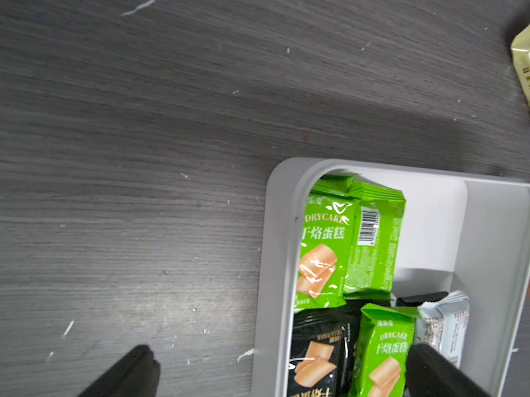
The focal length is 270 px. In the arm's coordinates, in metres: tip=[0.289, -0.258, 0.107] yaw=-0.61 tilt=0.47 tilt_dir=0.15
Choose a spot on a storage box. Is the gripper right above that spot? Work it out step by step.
Storage box: at (471, 218)
Going straight down, the gripper lands at: (224, 272)
Error right in the image ≈ 0.209 m
Error up in the image ≈ 0.024 m
Image right, in the arm's axes = (cos(yaw), sin(yaw)) = (cos(-0.61), sin(-0.61)) = (0.820, -0.573)
Image up, in the arm's axes = (-sin(yaw), cos(yaw)) = (0.573, 0.820)
Move = error right × image right + error up × image up = 0.209 × (0.820, -0.573) + 0.024 × (0.573, 0.820) = (0.185, -0.100) m
Target = tip + move = (0.289, -0.258) + (0.185, -0.100) = (0.474, -0.358) m
Distance to move = √(0.185² + (-0.100)²) = 0.210 m
Lined up (within 0.02 m)? 0.210 ≥ 0.02, so no
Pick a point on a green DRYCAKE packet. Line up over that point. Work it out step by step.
Green DRYCAKE packet: at (386, 336)
Going straight down, the gripper lands at: (224, 272)
Error right in the image ≈ 0.108 m
Error up in the image ≈ -0.048 m
Image right, in the arm's axes = (cos(yaw), sin(yaw)) = (cos(-0.61), sin(-0.61)) = (0.820, -0.573)
Image up, in the arm's axes = (-sin(yaw), cos(yaw)) = (0.573, 0.820)
Move = error right × image right + error up × image up = 0.108 × (0.820, -0.573) + (-0.048) × (0.573, 0.820) = (0.061, -0.101) m
Target = tip + move = (0.289, -0.258) + (0.061, -0.101) = (0.350, -0.359) m
Distance to move = √(0.061² + (-0.101)²) = 0.118 m
Lined up already (within 0.02 m)? 0.118 ≥ 0.02, so no
